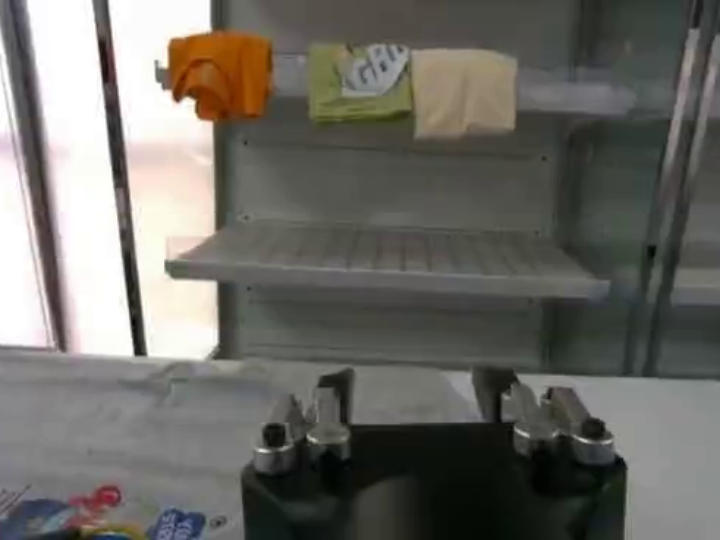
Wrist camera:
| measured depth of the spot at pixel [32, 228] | 170.3cm. |
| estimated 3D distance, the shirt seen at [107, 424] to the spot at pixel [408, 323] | 103.6cm. |
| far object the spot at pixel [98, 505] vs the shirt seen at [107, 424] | The shirt seen at [107, 424]. |
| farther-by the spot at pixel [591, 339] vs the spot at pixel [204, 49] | 30.4cm. |
